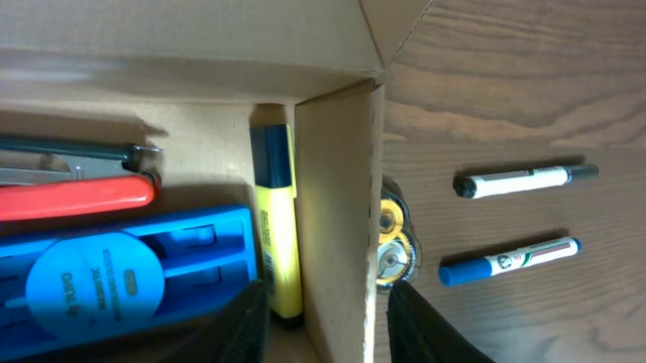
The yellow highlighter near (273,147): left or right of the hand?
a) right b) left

b

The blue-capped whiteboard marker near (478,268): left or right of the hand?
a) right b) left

a

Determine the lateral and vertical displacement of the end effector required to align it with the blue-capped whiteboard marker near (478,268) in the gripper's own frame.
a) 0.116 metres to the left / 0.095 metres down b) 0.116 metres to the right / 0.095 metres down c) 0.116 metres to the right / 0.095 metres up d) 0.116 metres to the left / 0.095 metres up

b

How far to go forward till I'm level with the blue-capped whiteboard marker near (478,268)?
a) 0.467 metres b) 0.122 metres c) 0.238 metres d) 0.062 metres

b

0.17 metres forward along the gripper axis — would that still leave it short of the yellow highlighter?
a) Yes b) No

b

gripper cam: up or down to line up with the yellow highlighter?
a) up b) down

a

